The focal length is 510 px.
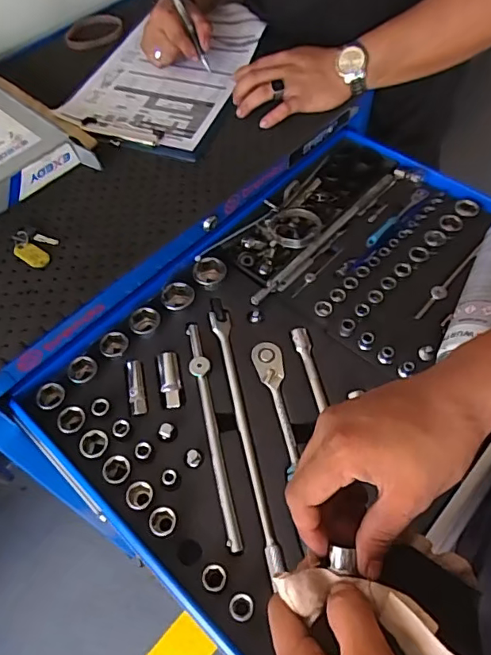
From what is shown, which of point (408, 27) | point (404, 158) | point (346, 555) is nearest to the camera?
point (346, 555)

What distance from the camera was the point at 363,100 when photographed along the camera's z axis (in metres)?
0.705

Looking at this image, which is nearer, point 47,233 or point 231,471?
point 231,471

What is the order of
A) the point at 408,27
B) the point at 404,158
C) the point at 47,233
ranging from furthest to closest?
the point at 404,158, the point at 408,27, the point at 47,233

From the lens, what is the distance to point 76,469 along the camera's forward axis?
0.481 metres

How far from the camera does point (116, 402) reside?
533 mm

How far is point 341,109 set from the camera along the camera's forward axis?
0.677 meters

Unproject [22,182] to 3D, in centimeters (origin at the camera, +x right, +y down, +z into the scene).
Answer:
(-25.9, -16.8, 58.0)

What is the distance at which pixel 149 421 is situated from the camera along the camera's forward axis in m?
0.524

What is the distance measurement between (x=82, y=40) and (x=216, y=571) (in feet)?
2.475

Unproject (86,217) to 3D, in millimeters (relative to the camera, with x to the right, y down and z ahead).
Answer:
(-183, -126, 577)

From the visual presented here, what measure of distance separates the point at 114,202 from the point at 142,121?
0.473 ft

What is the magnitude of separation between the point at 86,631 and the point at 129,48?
4.067 ft

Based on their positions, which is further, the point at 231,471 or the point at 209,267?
the point at 209,267

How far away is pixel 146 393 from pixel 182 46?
472 millimetres

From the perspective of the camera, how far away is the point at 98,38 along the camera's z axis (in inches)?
30.00

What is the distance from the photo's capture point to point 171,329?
0.588 metres

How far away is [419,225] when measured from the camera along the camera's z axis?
65.8 cm

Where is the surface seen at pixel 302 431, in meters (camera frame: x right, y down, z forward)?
(0.057, 0.105, 0.521)

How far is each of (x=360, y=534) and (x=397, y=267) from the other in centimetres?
37.1

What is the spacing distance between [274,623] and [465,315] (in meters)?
0.347

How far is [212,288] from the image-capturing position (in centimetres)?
61.4

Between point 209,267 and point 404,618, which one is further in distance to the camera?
point 209,267
